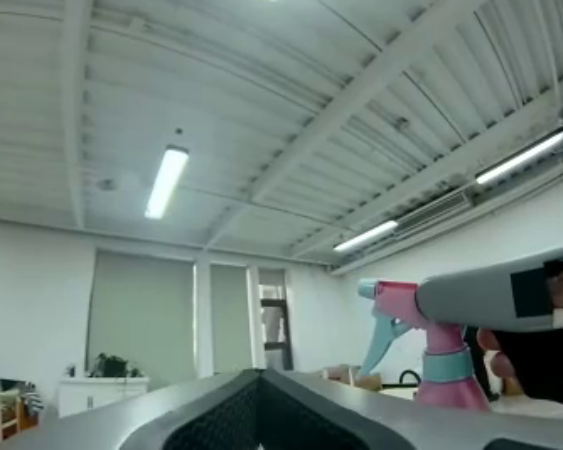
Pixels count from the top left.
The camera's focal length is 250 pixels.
How far is the point at (x=166, y=209) from where the picture was taken? (in m) No need to be exact.

3.2

Find the distance between the point at (x=248, y=142) and the camera. (in m) No need to be exact.

2.4

Tell me the distance from the viewpoint to the point at (x=81, y=354). (in m) No need to be exact.

2.5

Can you tell how far the point at (x=54, y=127) is from the camera? (in m) No need to be exact.

1.7

Tell me the distance from the viewpoint to the point at (x=403, y=342). (in m) No need to be exact.

4.2

please estimate depth for the point at (x=164, y=95)
(in m) No need to be exact.

1.7

depth from camera for the point at (x=270, y=300)
(in m) No need to be exact.

4.8

